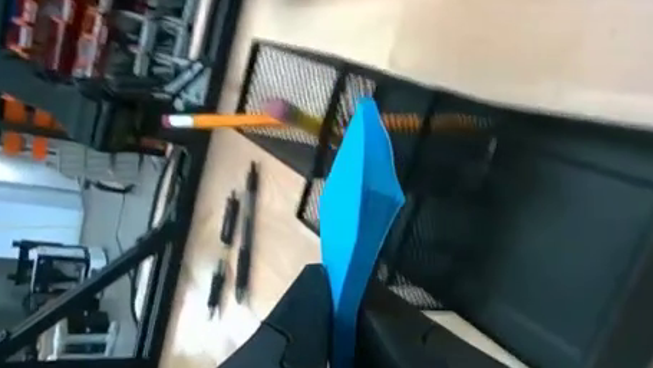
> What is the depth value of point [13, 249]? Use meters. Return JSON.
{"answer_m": 4.834}
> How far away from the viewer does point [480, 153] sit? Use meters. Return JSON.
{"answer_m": 0.249}
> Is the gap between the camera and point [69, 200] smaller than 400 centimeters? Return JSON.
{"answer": false}
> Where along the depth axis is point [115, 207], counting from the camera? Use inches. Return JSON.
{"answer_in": 185.2}
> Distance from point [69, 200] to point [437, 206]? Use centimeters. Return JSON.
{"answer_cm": 577.3}
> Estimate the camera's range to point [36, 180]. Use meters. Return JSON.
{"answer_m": 4.944}
